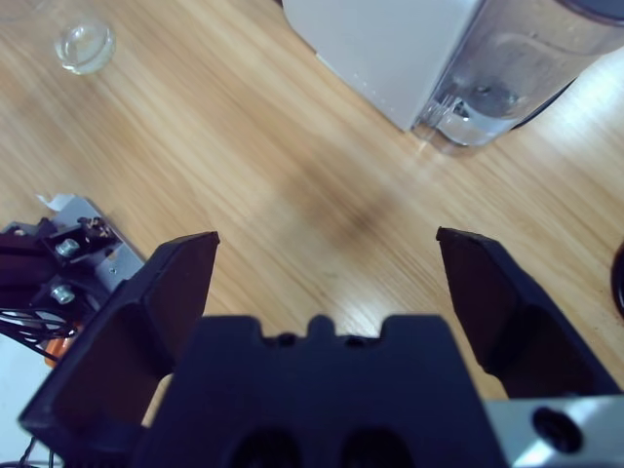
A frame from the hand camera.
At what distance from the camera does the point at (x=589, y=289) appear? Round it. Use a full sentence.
Looking through the camera, the point at (x=589, y=289) is about 27 cm away.
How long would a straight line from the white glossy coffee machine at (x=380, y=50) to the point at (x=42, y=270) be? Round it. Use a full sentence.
In the real scene, the white glossy coffee machine at (x=380, y=50) and the point at (x=42, y=270) are separated by 32 cm, point to point.
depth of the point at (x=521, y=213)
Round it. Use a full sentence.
From where the picture was taken, the point at (x=521, y=213) is about 28 cm away.
